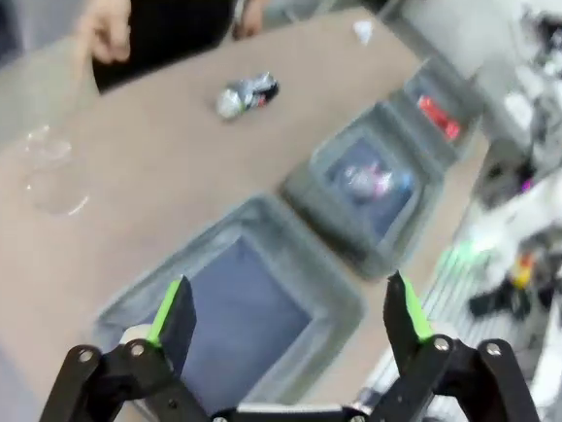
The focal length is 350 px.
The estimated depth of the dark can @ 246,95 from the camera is 57 cm.
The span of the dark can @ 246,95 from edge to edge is 5 cm.
